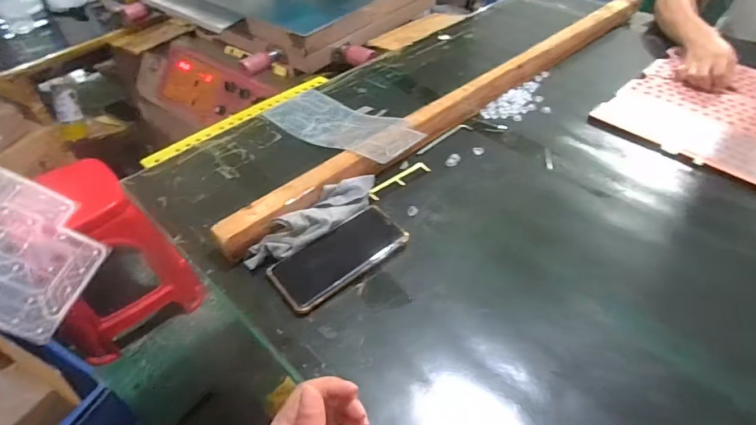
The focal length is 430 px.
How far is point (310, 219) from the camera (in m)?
0.53
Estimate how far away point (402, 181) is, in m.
0.63
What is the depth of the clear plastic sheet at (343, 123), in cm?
72.0
